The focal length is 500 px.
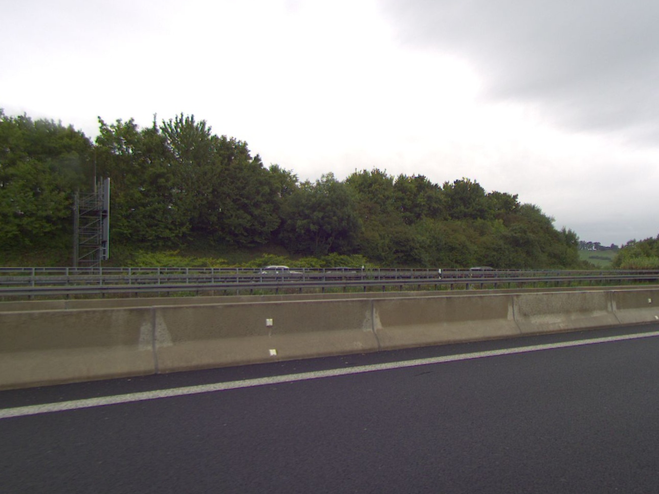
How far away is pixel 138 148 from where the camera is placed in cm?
4444

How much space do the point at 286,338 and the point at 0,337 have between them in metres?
3.56

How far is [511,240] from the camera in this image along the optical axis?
2611 inches

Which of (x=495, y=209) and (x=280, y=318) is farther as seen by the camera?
(x=495, y=209)

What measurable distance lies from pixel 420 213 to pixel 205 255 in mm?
28570

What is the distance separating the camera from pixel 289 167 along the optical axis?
6227cm

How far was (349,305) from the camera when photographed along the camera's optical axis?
8026mm

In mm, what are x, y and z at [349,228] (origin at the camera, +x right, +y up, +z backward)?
(2071, 1770, -51639)

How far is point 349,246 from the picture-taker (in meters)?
54.9

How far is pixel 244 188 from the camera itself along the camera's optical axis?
156ft

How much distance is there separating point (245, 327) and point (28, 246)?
3871 cm

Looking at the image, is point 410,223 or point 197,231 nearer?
point 197,231

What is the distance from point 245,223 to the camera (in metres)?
47.0

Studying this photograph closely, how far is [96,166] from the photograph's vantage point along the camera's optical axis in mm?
43634

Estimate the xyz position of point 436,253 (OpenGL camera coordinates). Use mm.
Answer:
(12594, -718, -59894)

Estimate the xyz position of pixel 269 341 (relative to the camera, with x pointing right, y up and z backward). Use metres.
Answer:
(-0.87, -1.31, -7.21)

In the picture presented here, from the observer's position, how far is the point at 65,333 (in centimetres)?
586

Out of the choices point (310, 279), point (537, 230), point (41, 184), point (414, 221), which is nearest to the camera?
point (310, 279)

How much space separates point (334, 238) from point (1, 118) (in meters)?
30.4

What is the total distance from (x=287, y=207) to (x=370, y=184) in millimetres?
16486

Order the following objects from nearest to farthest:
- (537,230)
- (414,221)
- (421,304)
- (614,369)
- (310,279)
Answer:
(614,369)
(421,304)
(310,279)
(414,221)
(537,230)

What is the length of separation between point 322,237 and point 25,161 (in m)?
26.6

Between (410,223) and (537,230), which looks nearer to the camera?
(410,223)
